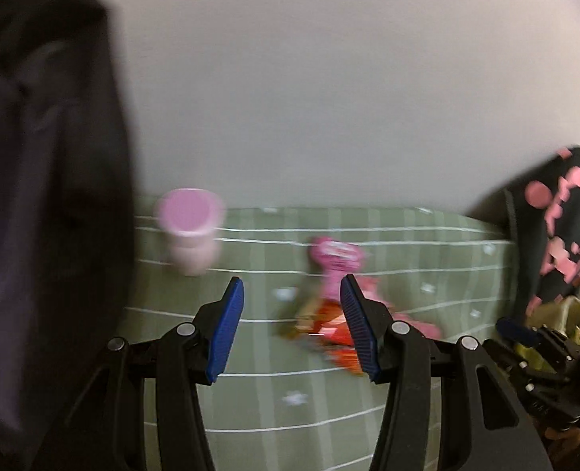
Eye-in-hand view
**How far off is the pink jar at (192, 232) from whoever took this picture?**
Roughly 177 millimeters

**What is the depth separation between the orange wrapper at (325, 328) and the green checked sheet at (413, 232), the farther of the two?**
Roughly 80 millimeters

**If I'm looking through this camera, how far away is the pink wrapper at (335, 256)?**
Roughly 255 millimeters

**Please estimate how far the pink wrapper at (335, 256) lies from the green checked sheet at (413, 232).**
Roughly 109 millimeters

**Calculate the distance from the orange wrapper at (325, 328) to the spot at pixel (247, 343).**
Roughly 70 millimeters

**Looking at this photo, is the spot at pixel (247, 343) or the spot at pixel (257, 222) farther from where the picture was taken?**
The spot at pixel (257, 222)

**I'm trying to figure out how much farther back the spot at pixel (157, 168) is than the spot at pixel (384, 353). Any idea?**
Roughly 149 millimeters

